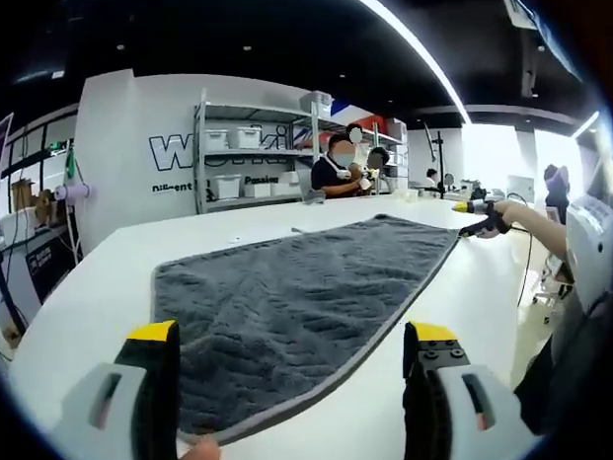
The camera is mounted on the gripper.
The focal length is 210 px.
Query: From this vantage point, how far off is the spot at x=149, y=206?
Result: Roughly 2.19 metres from the viewpoint.
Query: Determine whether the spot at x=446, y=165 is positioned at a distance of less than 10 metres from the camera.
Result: yes
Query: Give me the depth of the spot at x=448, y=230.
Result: Looks like 0.55 metres.
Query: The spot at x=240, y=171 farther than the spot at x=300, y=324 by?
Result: Roughly 2.86 metres farther from the camera.
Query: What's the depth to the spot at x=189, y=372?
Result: I'd say 0.11 metres.
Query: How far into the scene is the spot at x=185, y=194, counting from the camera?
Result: The depth is 2.52 metres.
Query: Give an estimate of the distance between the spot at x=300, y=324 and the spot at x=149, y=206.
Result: 2.90 metres or so.
